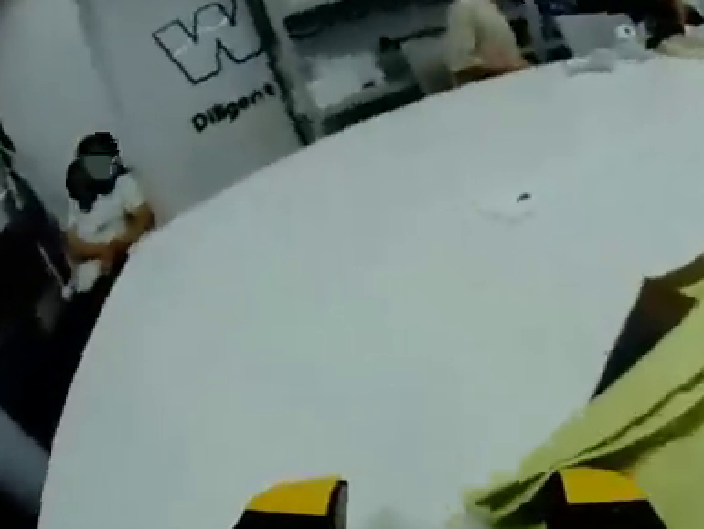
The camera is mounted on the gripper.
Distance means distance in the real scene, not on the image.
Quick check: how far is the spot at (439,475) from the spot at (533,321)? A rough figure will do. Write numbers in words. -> Ninety-two millimetres
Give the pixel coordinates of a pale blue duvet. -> No pale blue duvet in this image
